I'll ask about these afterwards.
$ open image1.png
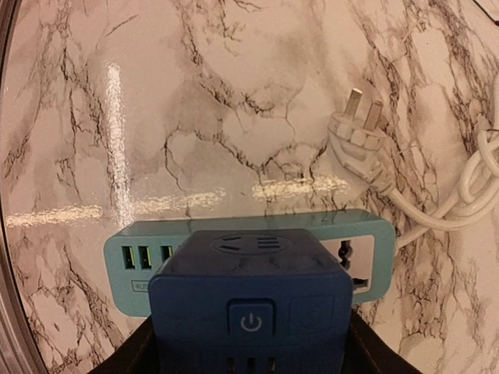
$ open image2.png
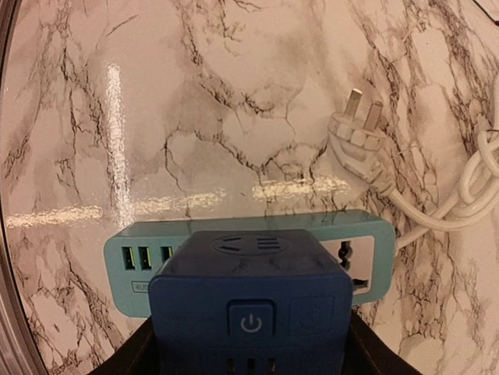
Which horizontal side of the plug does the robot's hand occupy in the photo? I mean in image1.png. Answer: left
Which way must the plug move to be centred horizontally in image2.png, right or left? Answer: left
